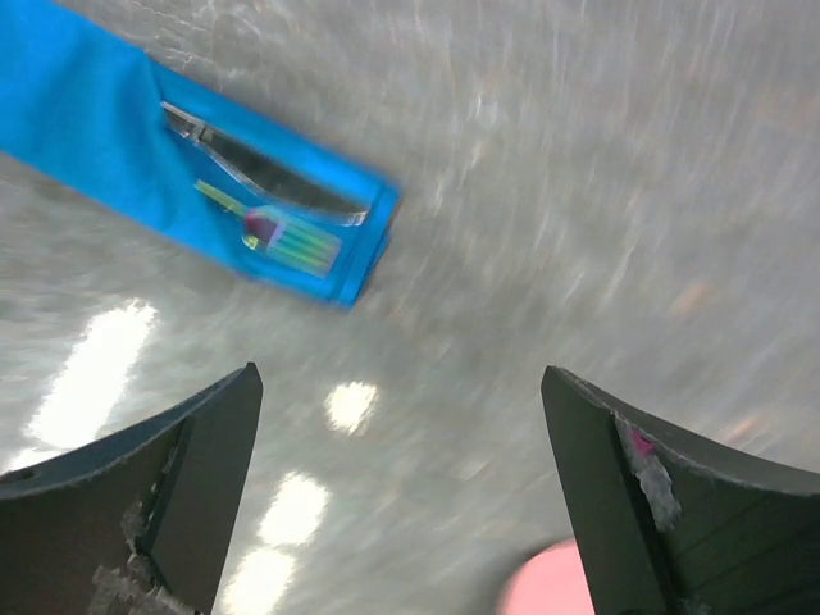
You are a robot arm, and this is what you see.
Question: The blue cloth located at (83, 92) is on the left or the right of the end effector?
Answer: left

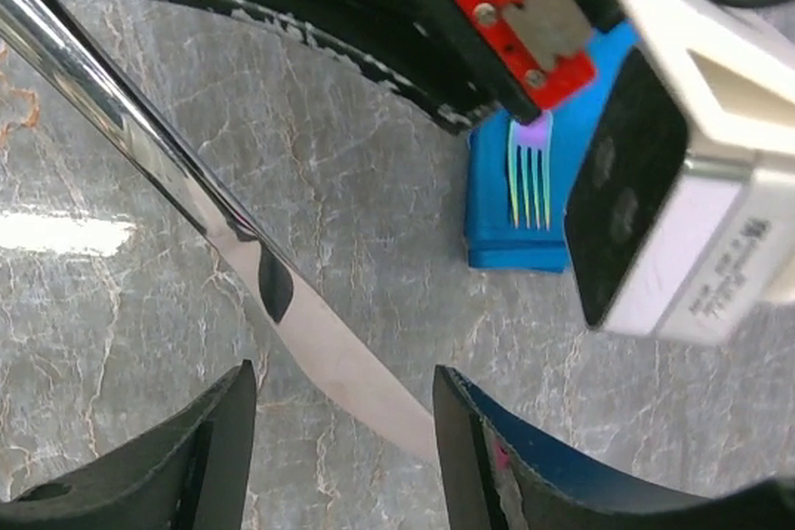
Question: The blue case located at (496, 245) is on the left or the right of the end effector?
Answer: right

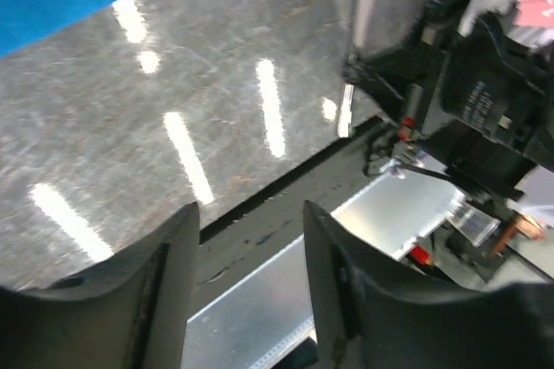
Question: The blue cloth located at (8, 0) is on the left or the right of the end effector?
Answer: left

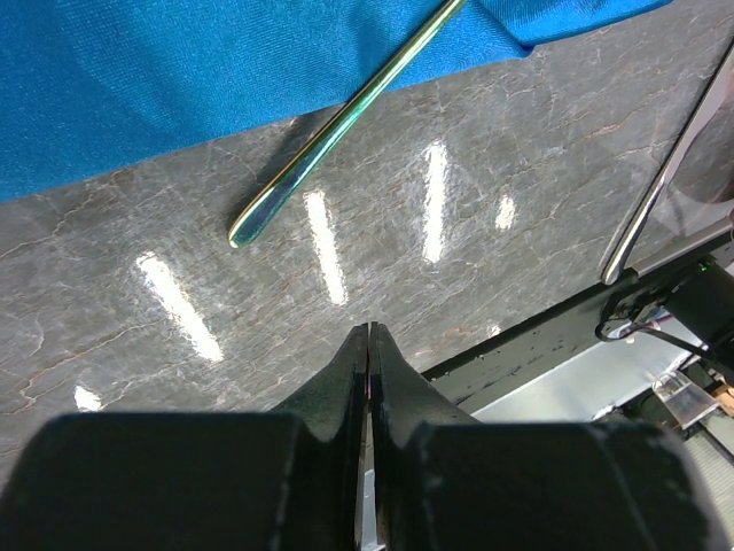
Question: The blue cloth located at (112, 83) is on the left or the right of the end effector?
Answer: left

